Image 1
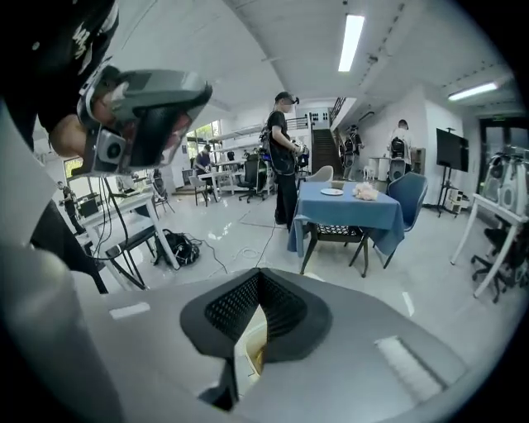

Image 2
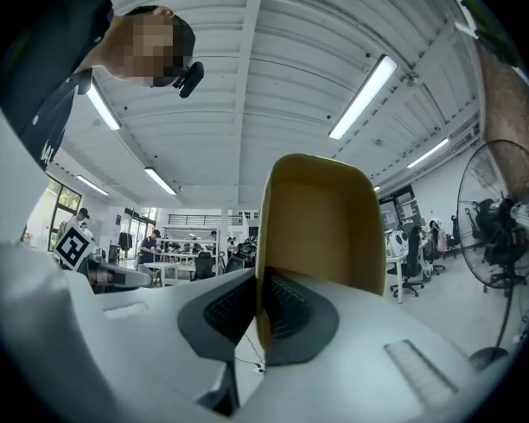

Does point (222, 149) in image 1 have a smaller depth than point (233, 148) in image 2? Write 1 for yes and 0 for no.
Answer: 0
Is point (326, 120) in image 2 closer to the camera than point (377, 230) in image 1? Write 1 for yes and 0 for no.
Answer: 0
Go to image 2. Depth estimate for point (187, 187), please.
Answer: 11.1ft
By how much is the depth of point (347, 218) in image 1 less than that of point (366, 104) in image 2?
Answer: 1.1ft
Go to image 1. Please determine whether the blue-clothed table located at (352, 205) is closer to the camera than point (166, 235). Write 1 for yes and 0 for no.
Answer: 1
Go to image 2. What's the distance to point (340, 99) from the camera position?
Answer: 4.1ft
